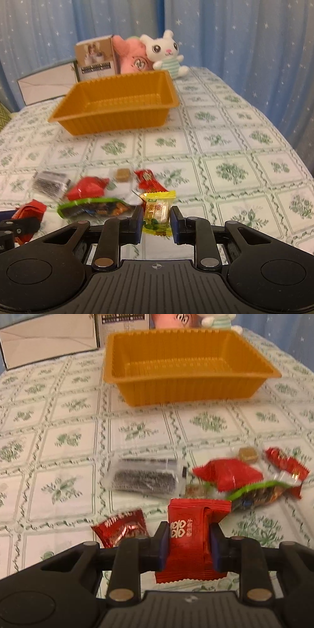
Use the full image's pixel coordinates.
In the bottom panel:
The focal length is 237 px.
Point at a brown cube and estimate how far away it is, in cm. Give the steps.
Location: (248, 454)
Edges: (239, 449), (258, 459)
Size in pixels = √((258 - 239)² + (459 - 449)²) = 21 px
Real size ≈ 2.7 cm
Depth = focal length · real size / size in pixels = 237 · 2.7 / 21 = 30.5 cm
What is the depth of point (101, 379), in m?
0.400
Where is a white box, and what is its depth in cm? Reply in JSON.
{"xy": [49, 338], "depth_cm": 43.5}
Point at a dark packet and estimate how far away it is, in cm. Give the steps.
Location: (144, 478)
Edges: (107, 472), (185, 479)
Size in pixels = √((185 - 107)² + (479 - 472)²) = 78 px
Real size ≈ 8.4 cm
Depth = focal length · real size / size in pixels = 237 · 8.4 / 78 = 25.5 cm
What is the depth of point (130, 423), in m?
0.323
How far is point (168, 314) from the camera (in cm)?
50.6
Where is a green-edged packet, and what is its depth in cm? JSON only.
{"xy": [256, 494], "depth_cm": 22.8}
